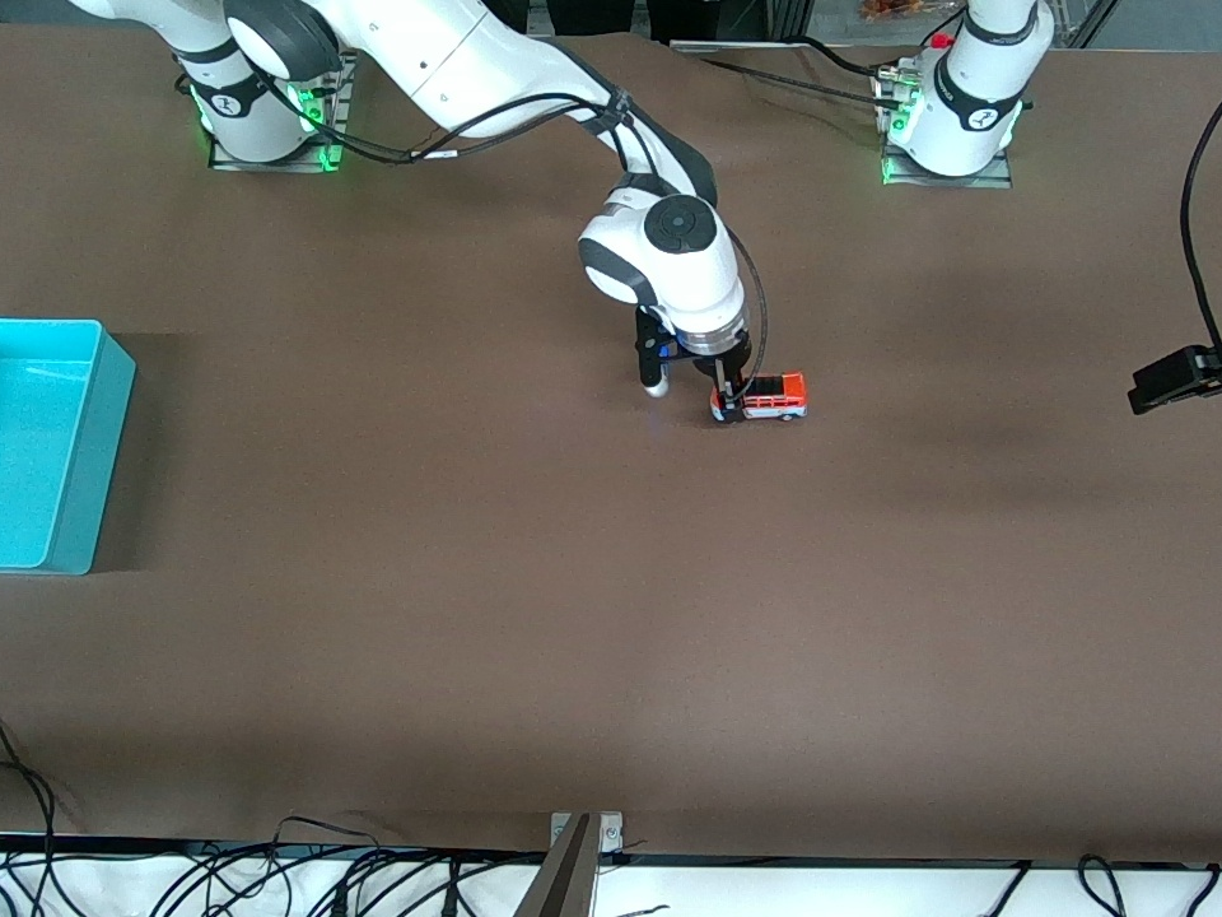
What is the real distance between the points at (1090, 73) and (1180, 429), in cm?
59.9
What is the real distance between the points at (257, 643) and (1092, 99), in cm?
145.1
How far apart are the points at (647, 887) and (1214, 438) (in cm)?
94.5
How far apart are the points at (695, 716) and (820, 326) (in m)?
0.56
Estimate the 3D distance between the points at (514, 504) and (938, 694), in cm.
57.6
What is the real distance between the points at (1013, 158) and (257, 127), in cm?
112.3
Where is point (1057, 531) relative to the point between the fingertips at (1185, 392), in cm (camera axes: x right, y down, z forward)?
10.0, 15.0, 37.8
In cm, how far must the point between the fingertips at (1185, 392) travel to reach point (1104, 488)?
44.1
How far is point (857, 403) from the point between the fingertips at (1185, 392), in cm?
45.5
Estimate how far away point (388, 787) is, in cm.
97.5
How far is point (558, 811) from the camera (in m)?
0.96
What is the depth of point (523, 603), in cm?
104.5
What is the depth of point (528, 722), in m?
1.00
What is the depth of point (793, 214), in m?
1.23
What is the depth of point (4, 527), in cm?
107.5
